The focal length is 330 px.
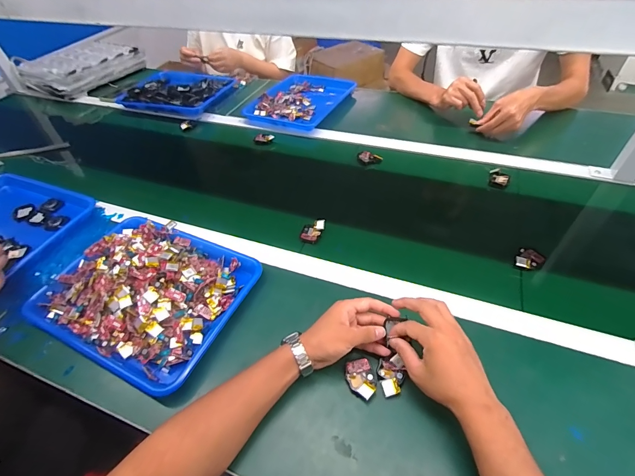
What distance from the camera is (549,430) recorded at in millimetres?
407

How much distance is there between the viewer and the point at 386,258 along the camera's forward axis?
0.60m

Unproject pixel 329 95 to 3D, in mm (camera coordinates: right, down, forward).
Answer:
(36, -434, 1016)

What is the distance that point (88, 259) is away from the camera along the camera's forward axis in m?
0.59

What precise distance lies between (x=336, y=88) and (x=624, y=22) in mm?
873

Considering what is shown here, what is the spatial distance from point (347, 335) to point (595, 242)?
0.73 m

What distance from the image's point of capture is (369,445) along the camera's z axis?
0.40 meters

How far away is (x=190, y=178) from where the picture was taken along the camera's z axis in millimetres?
2055

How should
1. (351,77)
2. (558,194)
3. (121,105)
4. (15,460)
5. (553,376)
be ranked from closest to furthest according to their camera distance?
1. (553,376)
2. (15,460)
3. (558,194)
4. (121,105)
5. (351,77)

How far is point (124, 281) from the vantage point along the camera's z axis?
53.3 cm

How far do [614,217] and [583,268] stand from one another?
0.567ft

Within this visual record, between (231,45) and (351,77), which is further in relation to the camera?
(351,77)

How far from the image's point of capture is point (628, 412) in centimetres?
40.5

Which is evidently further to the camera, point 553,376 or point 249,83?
point 249,83

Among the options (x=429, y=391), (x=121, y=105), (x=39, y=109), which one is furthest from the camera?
(x=39, y=109)

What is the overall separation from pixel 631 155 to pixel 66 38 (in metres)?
1.83

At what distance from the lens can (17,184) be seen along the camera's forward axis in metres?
0.82

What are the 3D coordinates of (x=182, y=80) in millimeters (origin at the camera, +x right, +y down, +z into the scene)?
(-455, -530, 1120)

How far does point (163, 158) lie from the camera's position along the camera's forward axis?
5.996 ft

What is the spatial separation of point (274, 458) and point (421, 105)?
0.94 m

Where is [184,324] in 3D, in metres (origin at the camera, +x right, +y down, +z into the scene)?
(-0.202, 0.131, 0.506)

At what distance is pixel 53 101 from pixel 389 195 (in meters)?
1.25

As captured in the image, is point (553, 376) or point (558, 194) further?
point (558, 194)
